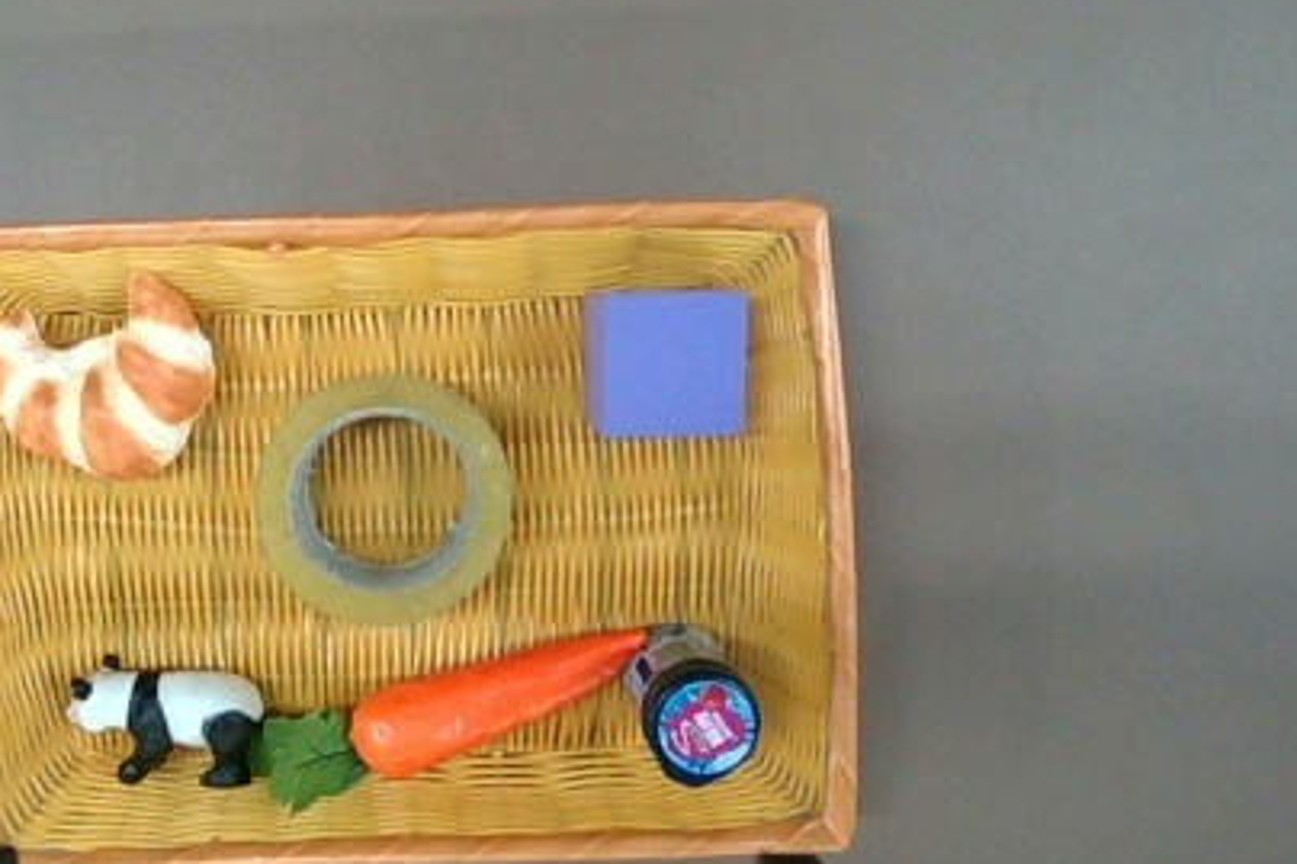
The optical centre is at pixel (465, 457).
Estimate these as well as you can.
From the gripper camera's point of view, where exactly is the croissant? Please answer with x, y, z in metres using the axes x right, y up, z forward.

(-0.154, 0.023, 0.538)

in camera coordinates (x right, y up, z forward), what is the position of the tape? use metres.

(-0.050, -0.058, 0.548)

